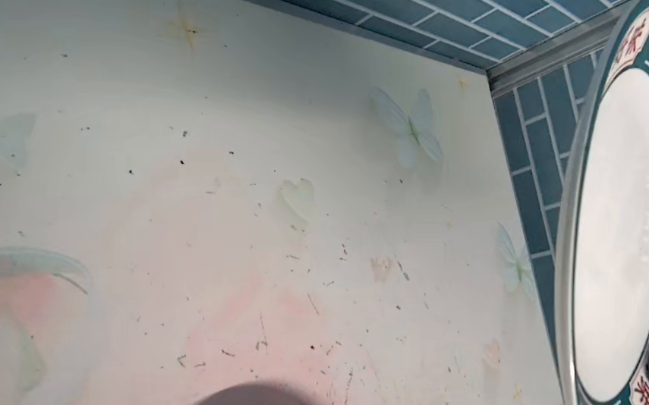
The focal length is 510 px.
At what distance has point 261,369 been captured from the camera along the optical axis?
0.362 m

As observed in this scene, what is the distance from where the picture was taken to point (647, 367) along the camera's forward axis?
218mm

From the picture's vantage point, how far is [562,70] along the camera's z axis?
70.2cm

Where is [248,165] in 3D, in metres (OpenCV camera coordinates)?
(-0.052, -0.024, 0.398)

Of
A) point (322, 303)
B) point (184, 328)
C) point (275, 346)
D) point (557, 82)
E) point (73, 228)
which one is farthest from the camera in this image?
point (557, 82)

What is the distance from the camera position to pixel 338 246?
43.6 centimetres

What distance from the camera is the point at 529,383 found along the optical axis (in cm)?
59.0

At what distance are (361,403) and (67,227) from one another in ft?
0.789

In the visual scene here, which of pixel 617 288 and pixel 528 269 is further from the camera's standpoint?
pixel 528 269

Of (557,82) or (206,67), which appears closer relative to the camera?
(206,67)

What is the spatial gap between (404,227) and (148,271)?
250 mm

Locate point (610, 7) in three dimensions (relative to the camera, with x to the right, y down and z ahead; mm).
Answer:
(376, -239, 621)

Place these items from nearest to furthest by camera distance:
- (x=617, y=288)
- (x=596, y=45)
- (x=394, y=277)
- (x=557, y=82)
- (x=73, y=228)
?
1. (x=617, y=288)
2. (x=73, y=228)
3. (x=394, y=277)
4. (x=596, y=45)
5. (x=557, y=82)

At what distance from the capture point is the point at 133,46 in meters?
0.362

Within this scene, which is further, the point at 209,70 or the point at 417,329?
the point at 417,329

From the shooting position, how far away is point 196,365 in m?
0.333

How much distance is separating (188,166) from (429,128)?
30.0 cm

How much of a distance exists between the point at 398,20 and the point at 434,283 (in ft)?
0.889

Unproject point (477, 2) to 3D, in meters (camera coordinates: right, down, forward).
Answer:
(0.171, -0.204, 0.551)

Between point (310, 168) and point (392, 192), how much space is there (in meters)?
0.103

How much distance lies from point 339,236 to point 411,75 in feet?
0.733

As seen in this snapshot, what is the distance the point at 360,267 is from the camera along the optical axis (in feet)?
1.471

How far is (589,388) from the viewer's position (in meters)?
0.171
